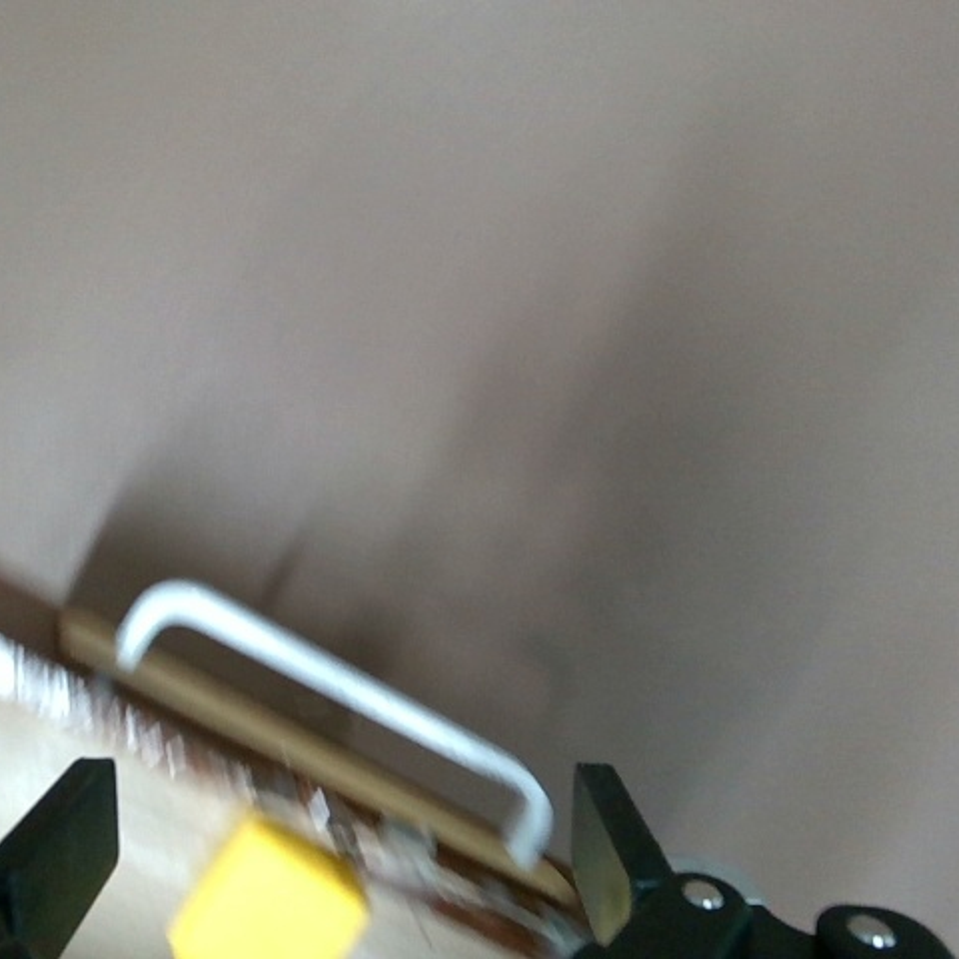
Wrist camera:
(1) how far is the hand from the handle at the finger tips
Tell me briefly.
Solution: I'd put it at 14.2 centimetres.
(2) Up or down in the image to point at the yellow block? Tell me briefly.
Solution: That's a move down.
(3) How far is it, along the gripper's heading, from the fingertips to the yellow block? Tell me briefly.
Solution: 8.0 centimetres along the approach axis.
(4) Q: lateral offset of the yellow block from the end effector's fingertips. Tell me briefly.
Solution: For the yellow block: 2.9 centimetres left.
